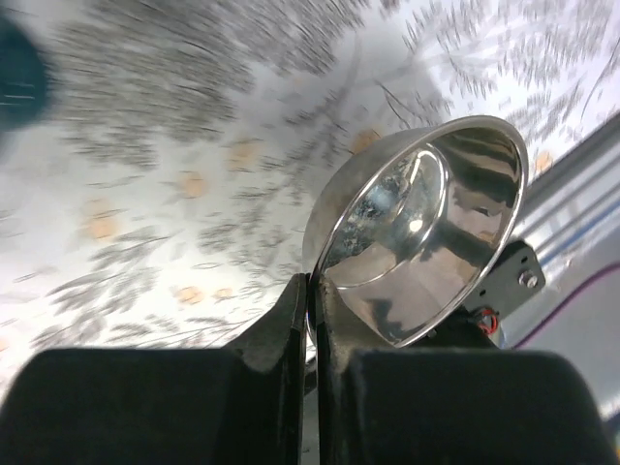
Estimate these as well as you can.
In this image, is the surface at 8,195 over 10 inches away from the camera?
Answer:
no
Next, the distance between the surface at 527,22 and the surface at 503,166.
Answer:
3.5 inches
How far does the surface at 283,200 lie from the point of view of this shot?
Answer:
8.0 inches
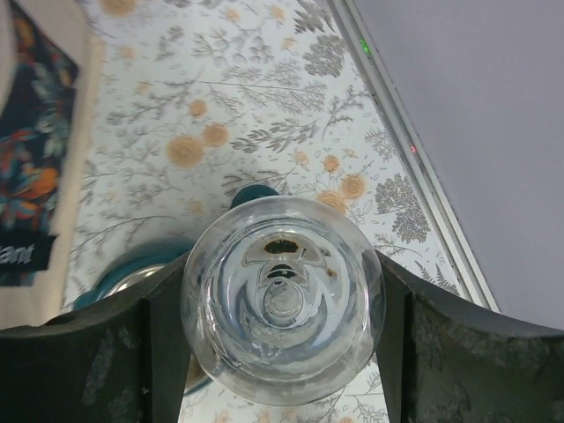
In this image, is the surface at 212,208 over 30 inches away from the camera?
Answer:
no
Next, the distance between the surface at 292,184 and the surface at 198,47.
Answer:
8.0 inches
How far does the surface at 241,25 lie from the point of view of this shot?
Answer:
17.0 inches
